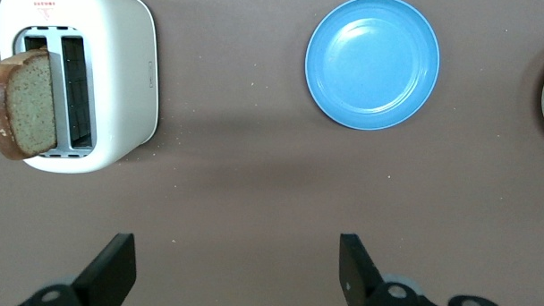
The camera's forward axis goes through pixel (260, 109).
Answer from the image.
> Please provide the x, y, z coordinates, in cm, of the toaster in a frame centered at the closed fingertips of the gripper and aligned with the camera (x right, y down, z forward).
-16.9, -14.6, 21.6
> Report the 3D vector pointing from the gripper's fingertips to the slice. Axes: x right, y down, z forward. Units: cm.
-22.6, -8.0, 17.1
